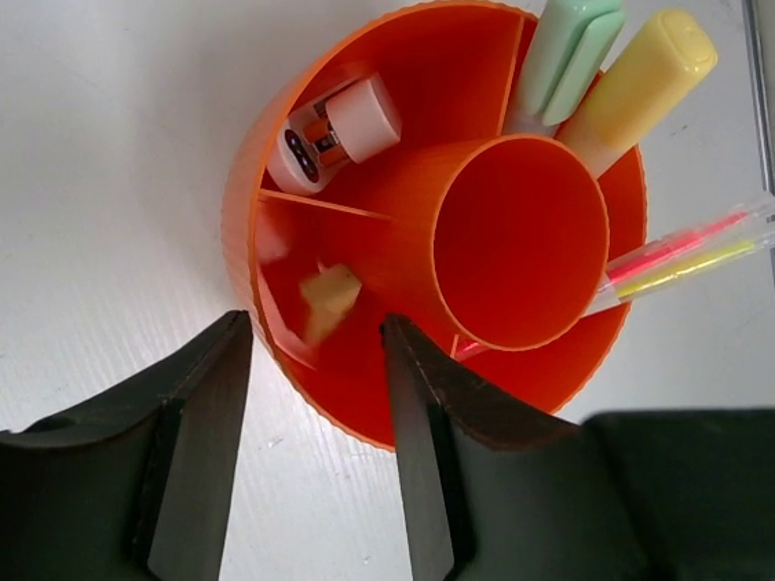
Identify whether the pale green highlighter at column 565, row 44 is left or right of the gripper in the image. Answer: right
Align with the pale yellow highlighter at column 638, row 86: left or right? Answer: right
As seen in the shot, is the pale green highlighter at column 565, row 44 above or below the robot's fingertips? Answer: above
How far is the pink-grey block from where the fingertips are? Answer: about 58 millimetres
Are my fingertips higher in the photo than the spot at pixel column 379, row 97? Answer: no
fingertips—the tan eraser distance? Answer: about 48 millimetres
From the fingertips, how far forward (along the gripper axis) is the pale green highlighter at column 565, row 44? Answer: about 67 millimetres
